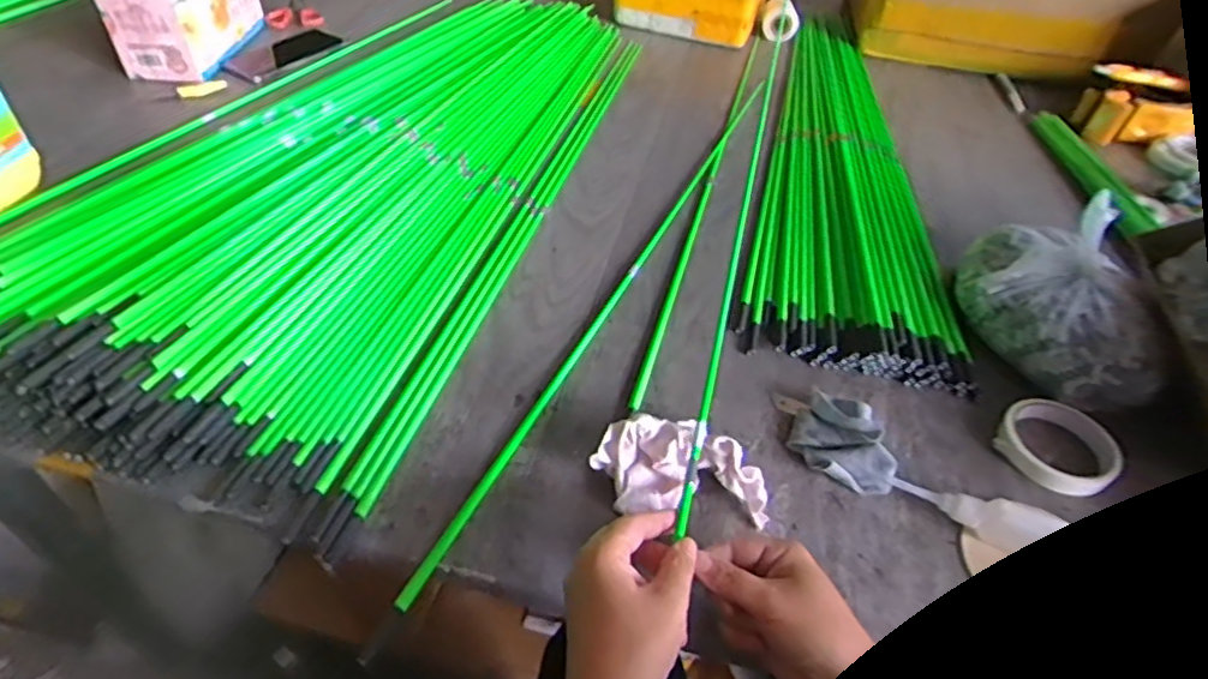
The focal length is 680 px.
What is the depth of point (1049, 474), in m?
0.55
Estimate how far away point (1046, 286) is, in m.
0.57
